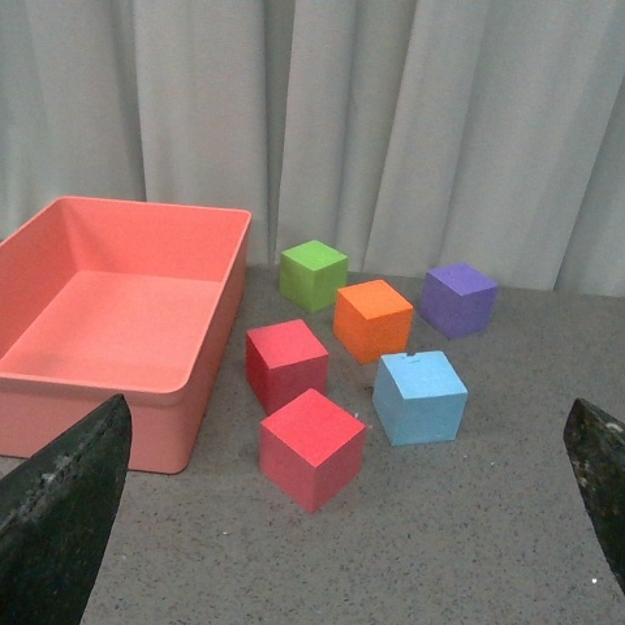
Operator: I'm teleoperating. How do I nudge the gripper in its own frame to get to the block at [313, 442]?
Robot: 3 millimetres to the right, 207 millimetres down, 213 millimetres forward
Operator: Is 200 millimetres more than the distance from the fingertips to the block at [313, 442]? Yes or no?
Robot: No
